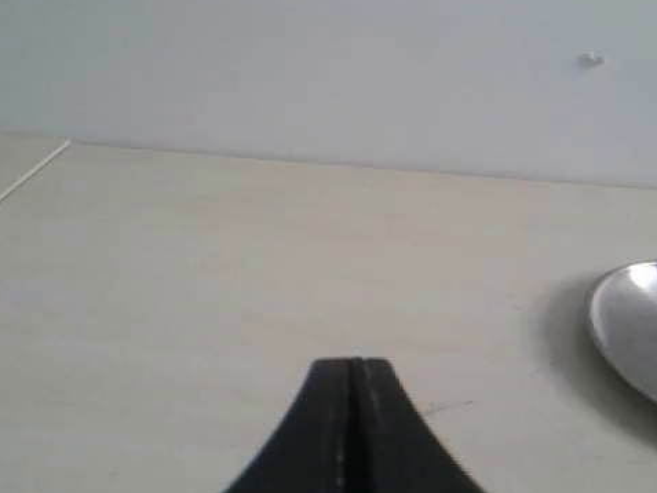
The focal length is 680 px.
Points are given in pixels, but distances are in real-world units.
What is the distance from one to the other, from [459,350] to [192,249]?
0.230 metres

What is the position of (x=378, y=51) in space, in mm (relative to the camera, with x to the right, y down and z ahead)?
(47, -184, 634)

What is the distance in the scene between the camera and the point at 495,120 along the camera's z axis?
25.99 inches

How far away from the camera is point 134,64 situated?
67.1cm

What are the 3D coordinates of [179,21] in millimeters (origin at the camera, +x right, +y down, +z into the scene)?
(-140, -212, 640)

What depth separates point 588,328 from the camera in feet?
1.463

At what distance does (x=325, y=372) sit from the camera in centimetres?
10.9

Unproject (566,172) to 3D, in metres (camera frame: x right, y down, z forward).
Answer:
(0.243, -0.075, 0.684)

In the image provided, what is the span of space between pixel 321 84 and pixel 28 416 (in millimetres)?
404

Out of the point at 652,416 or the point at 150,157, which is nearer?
the point at 652,416

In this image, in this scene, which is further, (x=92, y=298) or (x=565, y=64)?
(x=565, y=64)

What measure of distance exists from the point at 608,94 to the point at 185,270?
42.2 centimetres

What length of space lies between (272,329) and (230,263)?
9.1 cm

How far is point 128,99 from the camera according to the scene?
69.4cm

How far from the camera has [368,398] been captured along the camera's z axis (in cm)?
9.9

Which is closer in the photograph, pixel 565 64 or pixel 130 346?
pixel 130 346

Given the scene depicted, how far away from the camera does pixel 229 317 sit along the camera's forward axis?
0.471 m

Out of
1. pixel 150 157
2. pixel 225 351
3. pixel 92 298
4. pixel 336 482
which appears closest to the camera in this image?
pixel 336 482

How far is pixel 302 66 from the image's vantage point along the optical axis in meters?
0.651

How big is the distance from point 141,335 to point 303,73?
1.049 feet

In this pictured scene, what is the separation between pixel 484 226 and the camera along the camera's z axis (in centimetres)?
59.8

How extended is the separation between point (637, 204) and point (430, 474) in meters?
0.638

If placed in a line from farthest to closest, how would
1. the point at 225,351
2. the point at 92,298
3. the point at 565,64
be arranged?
the point at 565,64
the point at 92,298
the point at 225,351
